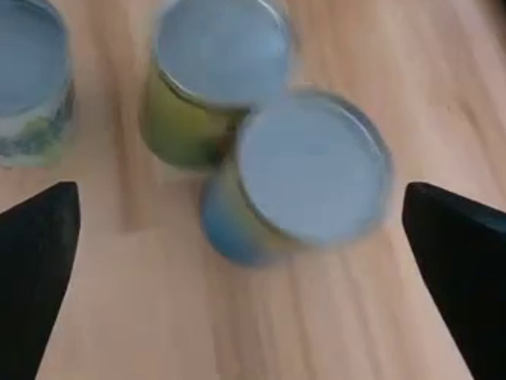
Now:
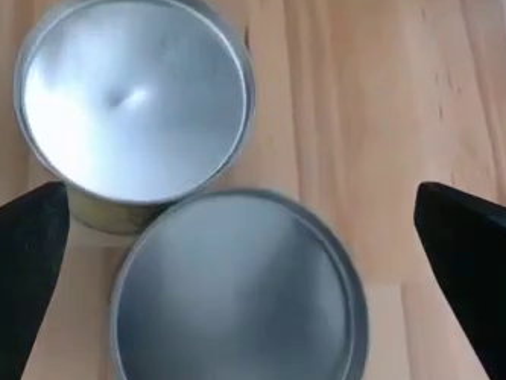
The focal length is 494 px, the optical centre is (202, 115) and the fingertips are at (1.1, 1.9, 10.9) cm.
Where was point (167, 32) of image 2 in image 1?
[232, 9]
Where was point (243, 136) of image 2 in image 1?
[289, 65]
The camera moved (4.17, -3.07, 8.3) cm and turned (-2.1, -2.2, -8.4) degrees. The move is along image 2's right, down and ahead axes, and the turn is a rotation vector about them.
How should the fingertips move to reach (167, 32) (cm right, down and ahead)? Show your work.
Match in image 1: (232, 9)
Lens distortion: small
With the camera's turn undone = (232, 9) rotated by (2.1, 2.2, 8.4) degrees = (268, -3)
Parallax in x = 268 - 167 = 101 px
Pixels from centre = 268 - 202 = 66 px
Depth = (focal length · move right - pixels from centre · move ahead) / parallax = (494 · 4.17 - 66 · 8.3) / 101 = (2059.98 - 547.8) / 101 = 1512.18 / 101 = 15.0 cm
Right of the camera = (x - centre x) · depth / focal length = (167 - 202) · 15.0 / 494 = -1.1 cm
Down from the camera = (y - centre y) · depth / focal length = (32 - 115) · 15.0 / 494 = -2.5 cm
From the fingertips = (right, down, depth) - fingertips = (-1.1, -2.5, 15.0) - (1.1, 1.9, 10.9) = (-2.2, -4.4, 4.1) cm
If I closed now, would that point be between the fingertips? no
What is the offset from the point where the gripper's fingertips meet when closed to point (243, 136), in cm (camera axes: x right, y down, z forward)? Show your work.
Match in image 1: (289, 65)
Lens distortion: small
With the camera's turn undone = (289, 65) rotated by (2.1, 2.2, 8.4) degrees = (317, 61)
Parallax in y = 61 - 136 = -75 px
Pixels from centre = 61 - 115 = -54 px
Depth = (focal length · move down - pixels from centre · move ahead) / parallax = (494 · (-3.07) - (-54) · 8.3) / (-75) = (-1516.58 - (-448.2)) / (-75) = -1068.38 / (-75) = 14.2 cm
Right of the camera = (x - centre x) · depth / focal length = (243 - 202) · 14.2 / 494 = 1.2 cm
Down from the camera = (y - centre y) · depth / focal length = (136 - 115) · 14.2 / 494 = 0.6 cm
From the fingertips = (right, down, depth) - fingertips = (1.2, 0.6, 14.2) - (1.1, 1.9, 10.9) = (0.1, -1.3, 3.3) cm
If I closed now, would that point be between the fingertips? no
